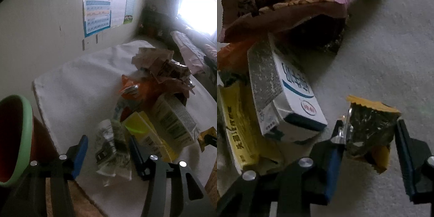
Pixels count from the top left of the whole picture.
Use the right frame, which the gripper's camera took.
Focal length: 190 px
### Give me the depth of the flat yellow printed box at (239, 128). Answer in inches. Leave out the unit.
8

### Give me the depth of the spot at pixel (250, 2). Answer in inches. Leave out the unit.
6

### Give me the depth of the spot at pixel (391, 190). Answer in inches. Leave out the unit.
5

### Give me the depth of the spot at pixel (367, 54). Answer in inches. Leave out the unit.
7

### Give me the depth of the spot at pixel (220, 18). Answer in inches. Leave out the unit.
21

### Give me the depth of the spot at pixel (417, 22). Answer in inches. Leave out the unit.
6

